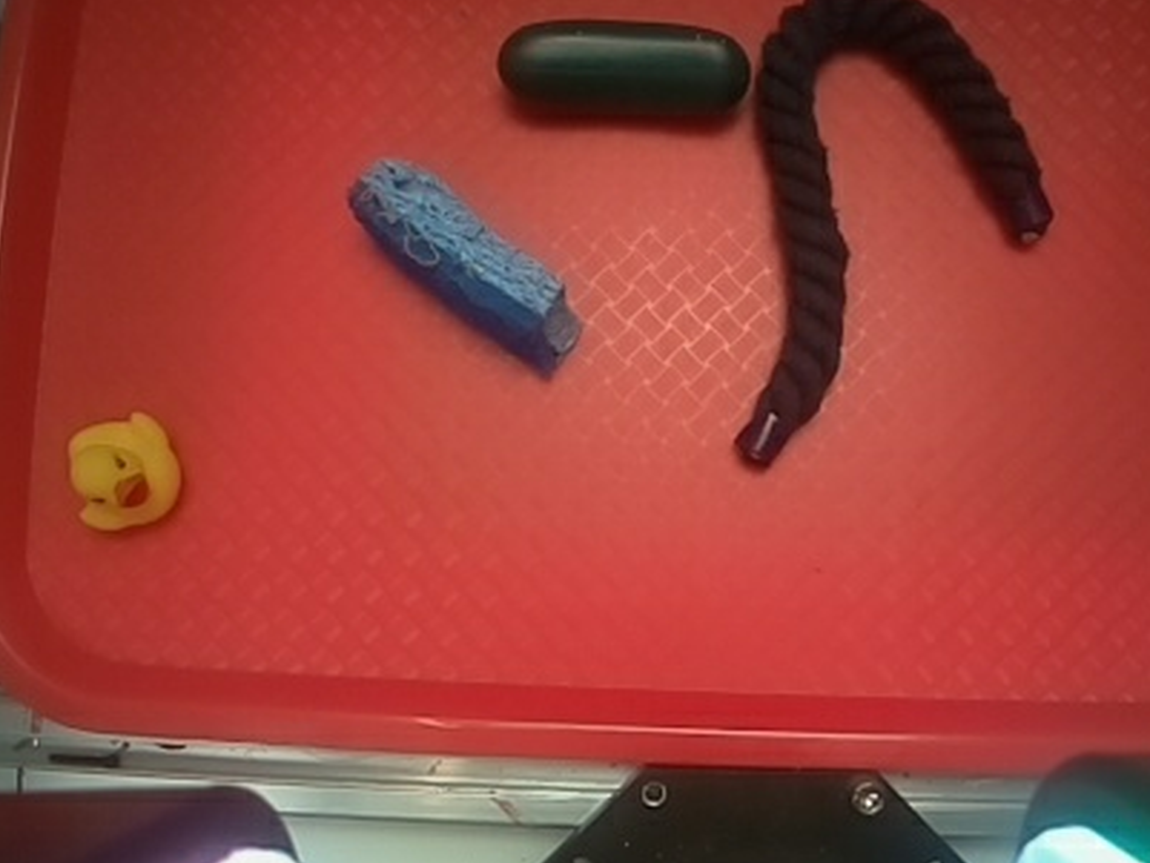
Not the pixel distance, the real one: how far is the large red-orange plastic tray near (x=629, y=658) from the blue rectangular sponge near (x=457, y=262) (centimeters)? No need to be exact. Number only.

12

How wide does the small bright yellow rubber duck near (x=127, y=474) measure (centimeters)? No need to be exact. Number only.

3

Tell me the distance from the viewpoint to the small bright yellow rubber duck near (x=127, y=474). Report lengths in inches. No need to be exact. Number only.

10

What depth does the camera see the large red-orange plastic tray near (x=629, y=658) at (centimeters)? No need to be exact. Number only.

28

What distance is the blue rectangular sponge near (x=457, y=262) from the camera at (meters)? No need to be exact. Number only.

0.26

